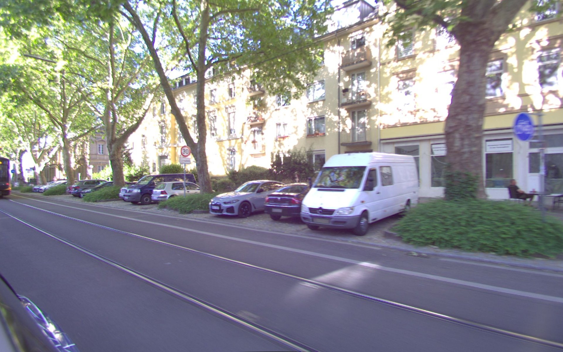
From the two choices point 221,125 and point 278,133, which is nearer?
point 278,133

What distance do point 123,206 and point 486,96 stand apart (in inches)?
773

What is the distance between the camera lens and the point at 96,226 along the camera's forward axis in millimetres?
9833

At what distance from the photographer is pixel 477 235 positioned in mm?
6516

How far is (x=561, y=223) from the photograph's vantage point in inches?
236

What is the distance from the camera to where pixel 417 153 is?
753 inches

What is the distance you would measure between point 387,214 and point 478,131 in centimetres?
351

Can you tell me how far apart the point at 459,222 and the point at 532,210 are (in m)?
1.50

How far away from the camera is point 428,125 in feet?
61.2

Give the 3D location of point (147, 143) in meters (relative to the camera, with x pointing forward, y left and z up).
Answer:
(42.61, 18.91, 4.40)

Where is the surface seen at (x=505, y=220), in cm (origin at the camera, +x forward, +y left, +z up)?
(664, -517, -99)

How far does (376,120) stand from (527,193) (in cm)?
989

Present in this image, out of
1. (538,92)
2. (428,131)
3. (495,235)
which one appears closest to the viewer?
(495,235)

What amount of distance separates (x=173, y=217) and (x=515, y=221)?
39.7 feet

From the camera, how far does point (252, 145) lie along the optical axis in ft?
94.3

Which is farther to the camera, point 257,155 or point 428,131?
point 257,155

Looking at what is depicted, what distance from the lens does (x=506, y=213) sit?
679 centimetres

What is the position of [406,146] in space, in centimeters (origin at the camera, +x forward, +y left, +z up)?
(1949, -864, 186)

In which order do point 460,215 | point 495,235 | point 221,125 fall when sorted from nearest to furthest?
point 495,235
point 460,215
point 221,125

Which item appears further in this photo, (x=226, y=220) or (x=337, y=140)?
(x=337, y=140)

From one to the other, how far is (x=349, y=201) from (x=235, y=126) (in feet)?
78.4

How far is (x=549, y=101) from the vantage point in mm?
14999

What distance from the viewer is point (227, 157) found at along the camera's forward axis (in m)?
31.2
